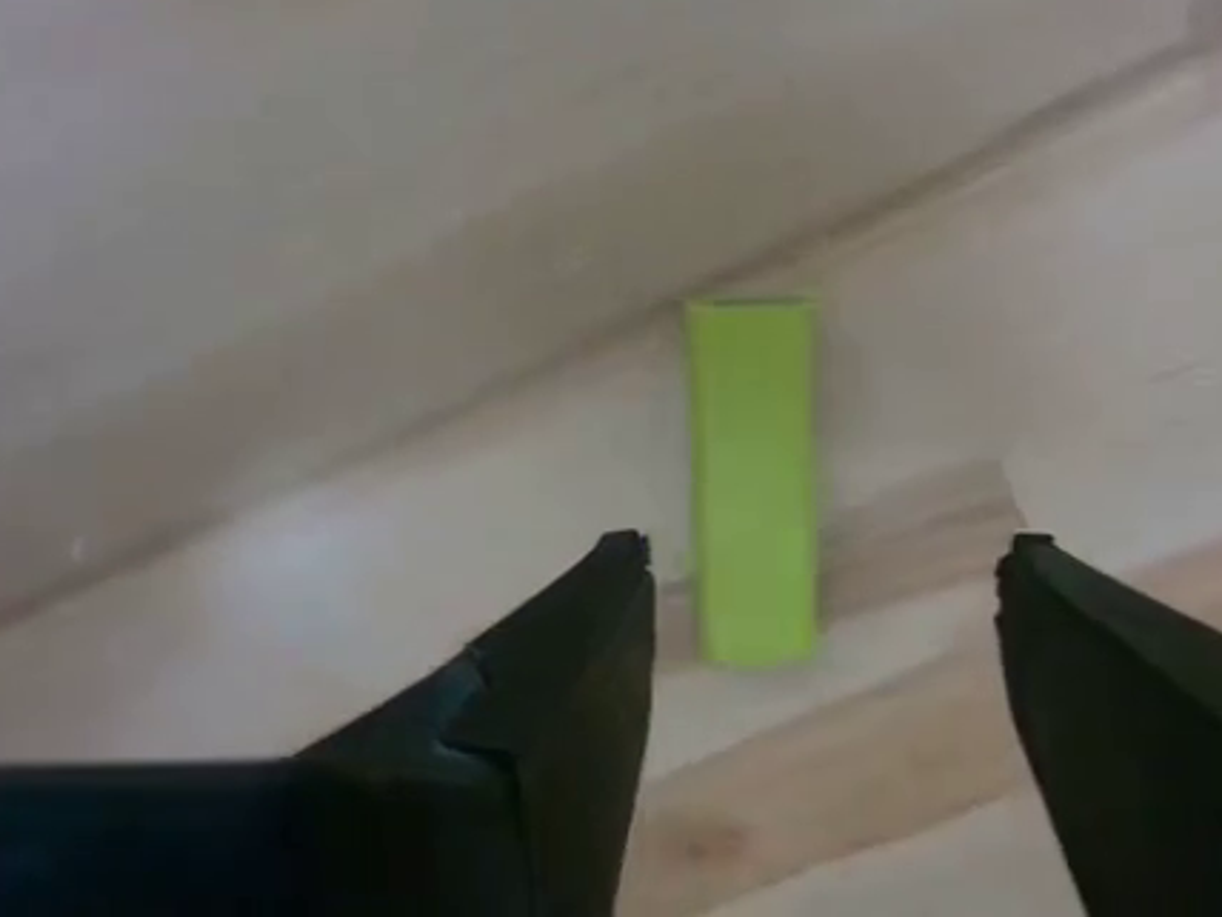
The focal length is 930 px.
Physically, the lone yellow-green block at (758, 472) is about 7.7 cm in length.
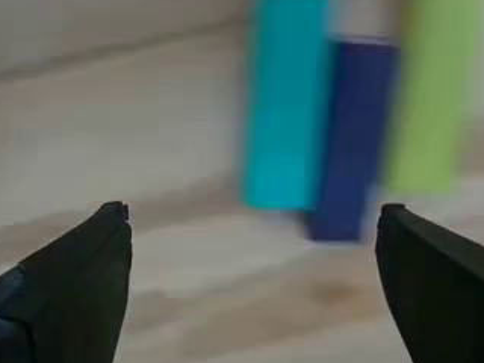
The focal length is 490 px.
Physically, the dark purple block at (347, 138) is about 7.4 cm in length.
